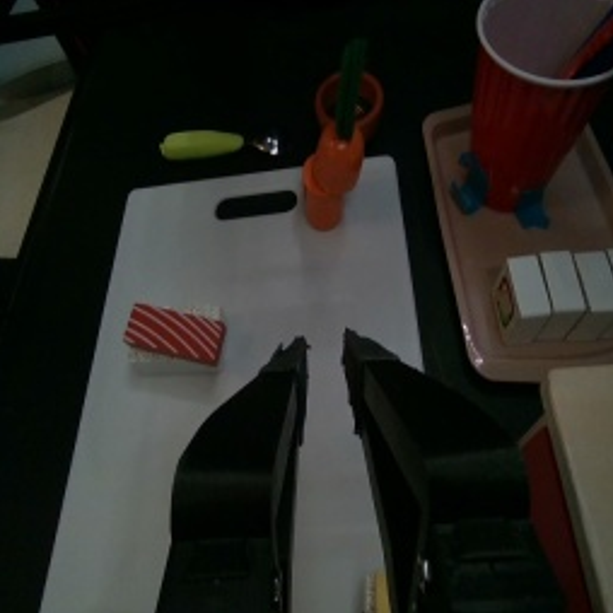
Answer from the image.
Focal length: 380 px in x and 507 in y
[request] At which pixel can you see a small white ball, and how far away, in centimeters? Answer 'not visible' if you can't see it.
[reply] not visible
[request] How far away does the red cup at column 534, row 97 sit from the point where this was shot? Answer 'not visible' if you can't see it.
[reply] Around 24.5 cm
